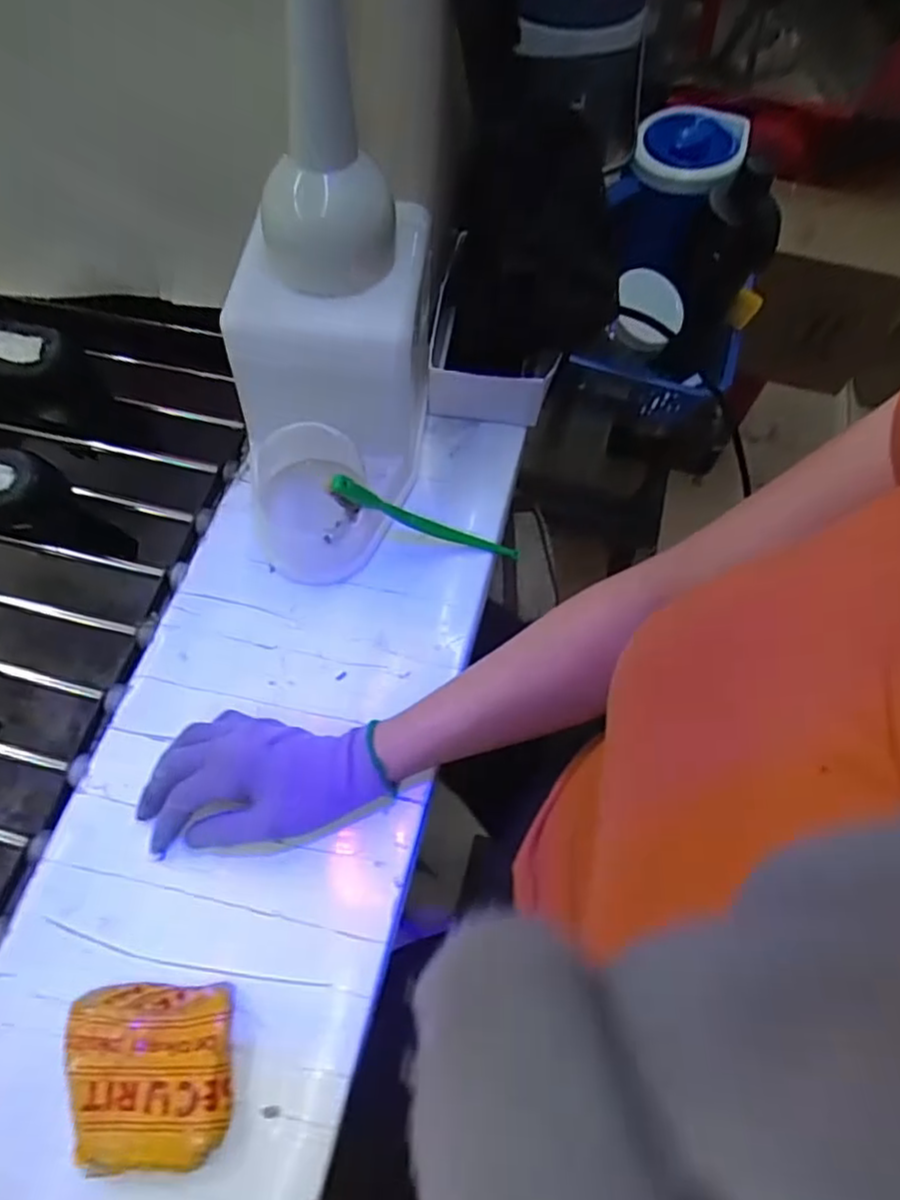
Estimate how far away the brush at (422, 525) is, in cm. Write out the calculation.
Opposite edges: (331, 480), (514, 559)
Physical span parallel to the image plane ≈ 15.7 cm
Span in the image = √((514 - 331)² + (559 - 480)²) = 199 px
Focal length ≈ 670 px
Distance = focal length × physical span / span in the image = 670 × 15.7 / 199 = 52.9 cm
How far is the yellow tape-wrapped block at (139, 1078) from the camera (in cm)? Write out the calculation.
Opposite edges: (149, 983), (149, 1172)
Physical span parallel to the image plane ≈ 10.8 cm
Span in the image = 1172 - 983 = 189 px
Distance = focal length × physical span / span in the image = 670 × 10.8 / 189 = 38.3 cm
